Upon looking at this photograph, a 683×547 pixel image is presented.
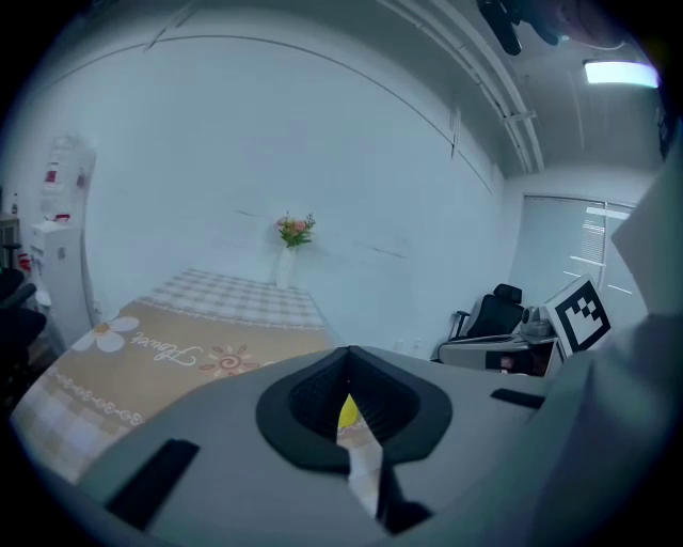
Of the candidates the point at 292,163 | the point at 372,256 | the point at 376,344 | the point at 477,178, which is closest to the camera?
the point at 292,163

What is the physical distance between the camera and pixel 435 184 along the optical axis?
103.2cm

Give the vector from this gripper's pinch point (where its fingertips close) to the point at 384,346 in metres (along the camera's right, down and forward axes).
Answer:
(0.295, 0.561, 1.071)

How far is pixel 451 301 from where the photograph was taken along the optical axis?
1.435 m

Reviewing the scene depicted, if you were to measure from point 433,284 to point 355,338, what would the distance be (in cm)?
77.2

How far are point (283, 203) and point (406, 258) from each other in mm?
823

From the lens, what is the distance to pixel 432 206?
1.061m

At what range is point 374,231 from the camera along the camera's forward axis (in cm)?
92.0

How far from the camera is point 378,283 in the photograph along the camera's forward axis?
101.5 cm

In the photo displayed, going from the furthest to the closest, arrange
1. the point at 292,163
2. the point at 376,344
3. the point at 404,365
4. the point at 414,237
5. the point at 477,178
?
1. the point at 477,178
2. the point at 376,344
3. the point at 414,237
4. the point at 292,163
5. the point at 404,365

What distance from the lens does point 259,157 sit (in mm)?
613

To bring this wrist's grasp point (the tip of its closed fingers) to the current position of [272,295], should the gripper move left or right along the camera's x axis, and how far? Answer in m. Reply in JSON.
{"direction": "left", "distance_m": 0.318}

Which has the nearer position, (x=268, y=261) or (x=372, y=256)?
(x=268, y=261)

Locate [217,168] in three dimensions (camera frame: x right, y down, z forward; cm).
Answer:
(-59.3, -46.2, 55.1)

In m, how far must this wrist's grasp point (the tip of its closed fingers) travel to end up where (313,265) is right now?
0.746

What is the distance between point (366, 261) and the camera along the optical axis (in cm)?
94.4

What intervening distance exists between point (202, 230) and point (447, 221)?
1609 millimetres

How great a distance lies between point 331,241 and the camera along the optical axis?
840mm

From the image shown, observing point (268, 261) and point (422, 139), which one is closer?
point (268, 261)

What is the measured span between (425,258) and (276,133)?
121.0 cm

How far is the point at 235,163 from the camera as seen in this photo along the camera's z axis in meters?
0.578

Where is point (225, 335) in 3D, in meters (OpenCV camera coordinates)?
(-0.291, 0.163, 0.320)

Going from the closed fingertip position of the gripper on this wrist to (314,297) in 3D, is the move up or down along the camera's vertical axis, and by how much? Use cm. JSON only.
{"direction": "down", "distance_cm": 10.5}

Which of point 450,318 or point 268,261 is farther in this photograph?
point 450,318

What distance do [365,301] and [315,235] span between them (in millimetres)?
515

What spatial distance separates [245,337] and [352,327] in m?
0.759

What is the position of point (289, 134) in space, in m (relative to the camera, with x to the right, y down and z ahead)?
(-0.276, -0.658, 0.628)
